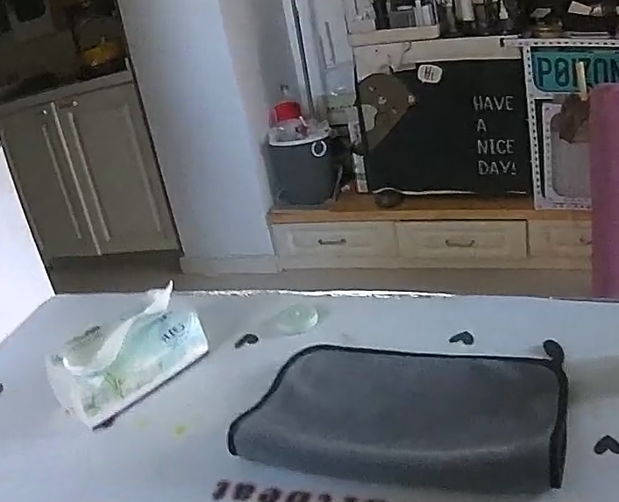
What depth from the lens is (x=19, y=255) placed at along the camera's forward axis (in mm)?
1487

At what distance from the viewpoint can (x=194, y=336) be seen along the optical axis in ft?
2.48

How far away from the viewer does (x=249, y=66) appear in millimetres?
2464

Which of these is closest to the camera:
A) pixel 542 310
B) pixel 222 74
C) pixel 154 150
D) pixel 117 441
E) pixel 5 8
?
pixel 117 441

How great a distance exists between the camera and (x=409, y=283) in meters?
2.37

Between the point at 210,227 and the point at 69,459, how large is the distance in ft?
6.91

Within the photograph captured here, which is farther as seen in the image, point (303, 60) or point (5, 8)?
point (5, 8)

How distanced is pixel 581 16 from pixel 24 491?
2267 millimetres

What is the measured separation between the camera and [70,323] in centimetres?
92.7

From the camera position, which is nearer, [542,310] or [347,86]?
[542,310]

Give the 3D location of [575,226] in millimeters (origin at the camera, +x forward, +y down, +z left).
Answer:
(2153, -107, -923)

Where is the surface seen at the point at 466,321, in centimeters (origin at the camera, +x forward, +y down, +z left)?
(73.9, 7.9, -18.1)

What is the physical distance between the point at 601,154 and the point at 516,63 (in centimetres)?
44.7

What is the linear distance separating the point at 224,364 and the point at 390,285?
1.68 meters

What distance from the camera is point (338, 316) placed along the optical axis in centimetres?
80.3

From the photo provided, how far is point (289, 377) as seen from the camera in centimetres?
68.0

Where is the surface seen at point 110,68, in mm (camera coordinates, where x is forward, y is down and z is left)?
(2560, -775, 823)

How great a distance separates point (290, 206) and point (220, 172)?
31.2cm

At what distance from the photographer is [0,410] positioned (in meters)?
0.75

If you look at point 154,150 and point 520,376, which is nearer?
point 520,376

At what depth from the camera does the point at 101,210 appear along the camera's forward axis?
289.9 centimetres

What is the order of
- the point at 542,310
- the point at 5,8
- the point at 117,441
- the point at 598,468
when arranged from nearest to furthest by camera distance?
the point at 598,468 < the point at 117,441 < the point at 542,310 < the point at 5,8

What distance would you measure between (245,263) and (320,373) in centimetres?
207.1
